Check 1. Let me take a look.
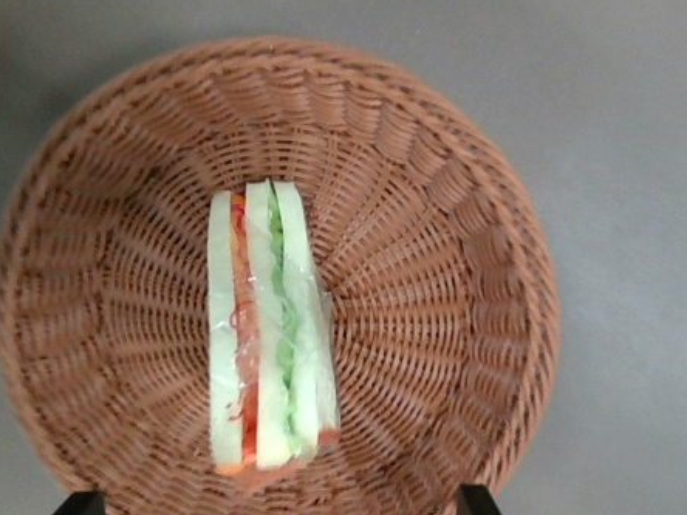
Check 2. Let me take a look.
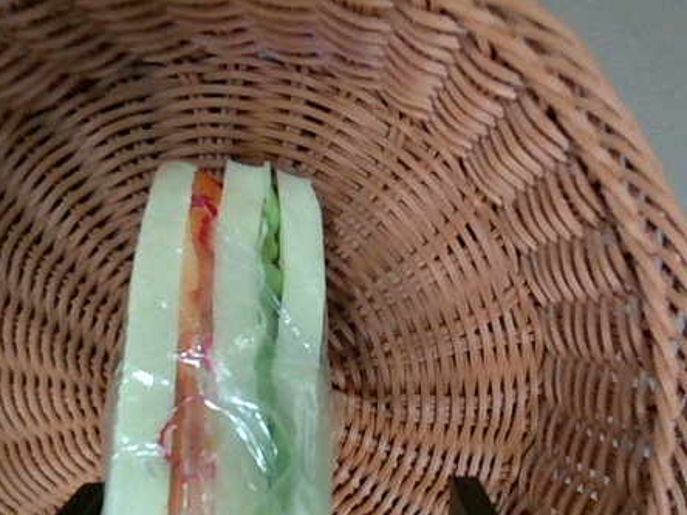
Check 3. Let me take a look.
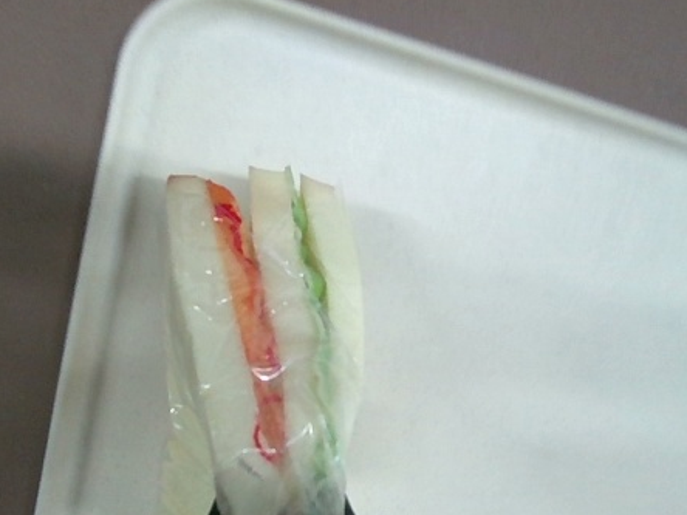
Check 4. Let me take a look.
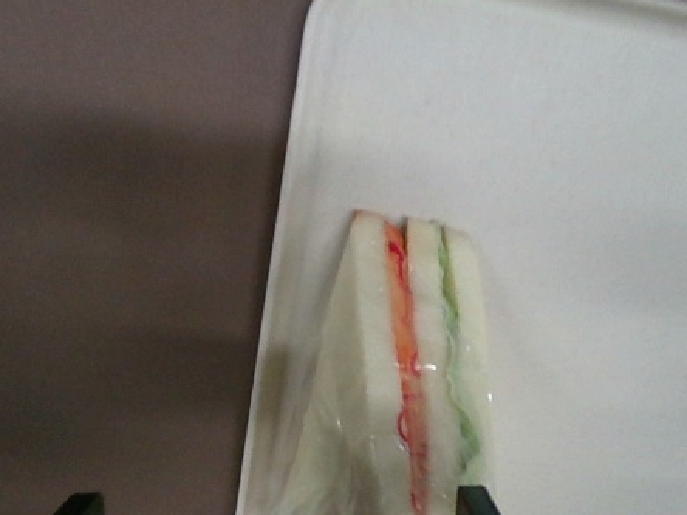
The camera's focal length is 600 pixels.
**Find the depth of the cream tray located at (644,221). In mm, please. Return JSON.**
{"answer_mm": 241}

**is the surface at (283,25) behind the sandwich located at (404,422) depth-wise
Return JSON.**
{"answer": true}

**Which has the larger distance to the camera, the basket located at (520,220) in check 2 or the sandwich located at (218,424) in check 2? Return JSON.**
{"answer": "basket"}

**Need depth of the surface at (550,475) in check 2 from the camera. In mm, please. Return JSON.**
{"answer_mm": 199}

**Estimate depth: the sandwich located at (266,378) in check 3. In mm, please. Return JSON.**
{"answer_mm": 131}

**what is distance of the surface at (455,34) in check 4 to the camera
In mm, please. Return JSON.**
{"answer_mm": 226}

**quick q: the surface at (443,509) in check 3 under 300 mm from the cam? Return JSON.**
{"answer": true}

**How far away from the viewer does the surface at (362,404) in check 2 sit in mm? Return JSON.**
{"answer_mm": 209}

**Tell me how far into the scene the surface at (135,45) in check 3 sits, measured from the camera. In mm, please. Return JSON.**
{"answer_mm": 210}

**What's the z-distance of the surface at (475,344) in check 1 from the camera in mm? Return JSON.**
{"answer_mm": 341}

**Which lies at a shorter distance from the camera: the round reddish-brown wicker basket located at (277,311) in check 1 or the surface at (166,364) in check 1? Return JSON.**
{"answer": "round reddish-brown wicker basket located at (277,311) in check 1"}

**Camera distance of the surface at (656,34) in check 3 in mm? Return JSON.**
{"answer_mm": 234}

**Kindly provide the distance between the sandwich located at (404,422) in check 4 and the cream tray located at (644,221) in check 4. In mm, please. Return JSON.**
{"answer_mm": 135}

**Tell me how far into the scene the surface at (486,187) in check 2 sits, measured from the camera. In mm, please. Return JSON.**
{"answer_mm": 189}

